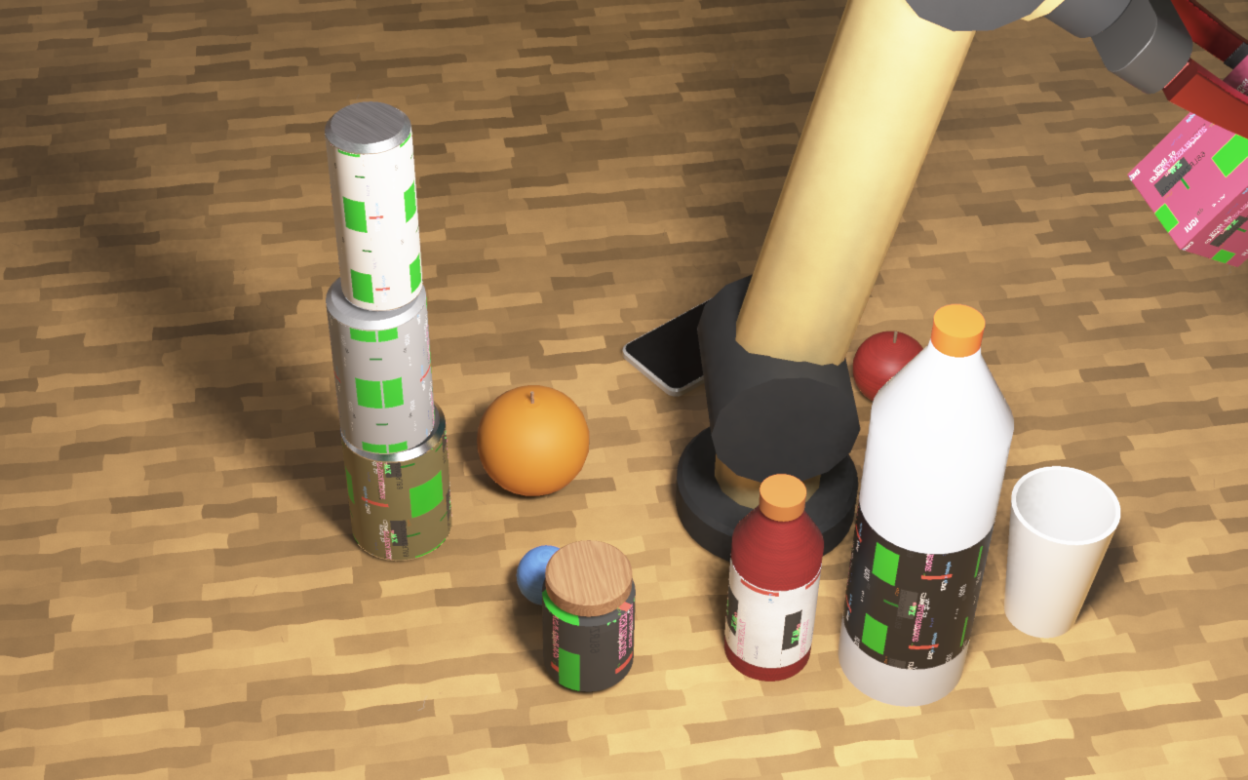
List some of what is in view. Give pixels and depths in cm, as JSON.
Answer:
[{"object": "bottle", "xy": [773, 584], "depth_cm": 128.4}]

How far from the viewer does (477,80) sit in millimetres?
1882

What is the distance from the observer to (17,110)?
72.23 inches

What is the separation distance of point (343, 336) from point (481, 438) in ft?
0.645

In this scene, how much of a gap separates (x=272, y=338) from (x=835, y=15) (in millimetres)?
709

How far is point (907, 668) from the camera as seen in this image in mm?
1311

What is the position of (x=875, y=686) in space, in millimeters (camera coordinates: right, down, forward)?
(171, 202, 1334)

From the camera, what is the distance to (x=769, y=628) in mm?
1314

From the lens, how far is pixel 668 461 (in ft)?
4.947

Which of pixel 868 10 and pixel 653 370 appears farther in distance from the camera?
pixel 653 370

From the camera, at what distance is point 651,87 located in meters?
1.878

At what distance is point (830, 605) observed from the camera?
55.26 inches

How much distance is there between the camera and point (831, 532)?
1421 millimetres

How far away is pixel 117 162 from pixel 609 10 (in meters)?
0.519

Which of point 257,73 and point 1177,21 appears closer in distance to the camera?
point 1177,21

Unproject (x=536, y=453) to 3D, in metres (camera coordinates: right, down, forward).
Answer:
(-0.064, 0.047, 1.426)

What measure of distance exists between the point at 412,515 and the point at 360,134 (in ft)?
1.041

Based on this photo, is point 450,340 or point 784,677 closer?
point 784,677
